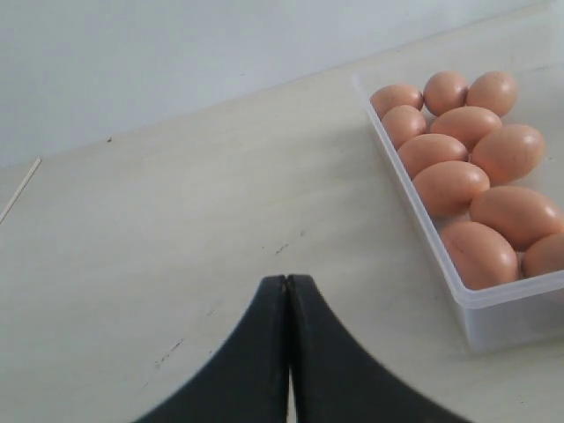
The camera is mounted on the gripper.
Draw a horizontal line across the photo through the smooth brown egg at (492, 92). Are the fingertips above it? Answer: No.
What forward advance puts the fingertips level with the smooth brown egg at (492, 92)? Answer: Close to 0.305 meters.
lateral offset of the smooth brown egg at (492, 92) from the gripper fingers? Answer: For the smooth brown egg at (492, 92): 0.191 meters right.
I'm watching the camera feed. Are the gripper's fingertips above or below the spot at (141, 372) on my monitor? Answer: The gripper's fingertips appear above the spot at (141, 372) in the photo.
